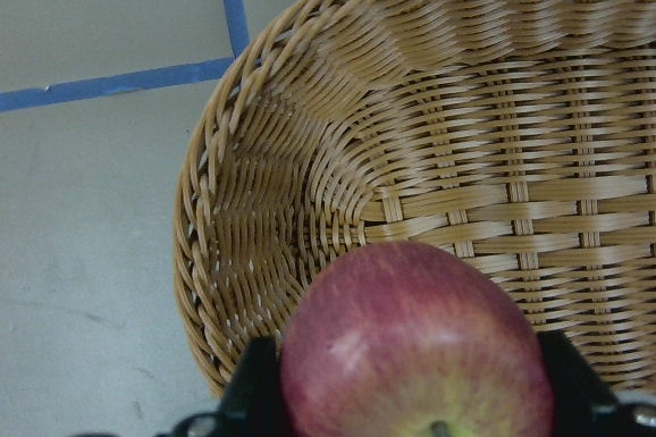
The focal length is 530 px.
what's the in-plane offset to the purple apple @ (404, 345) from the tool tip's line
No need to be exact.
Move 0 cm left and 2 cm up to align with the purple apple @ (404, 345).
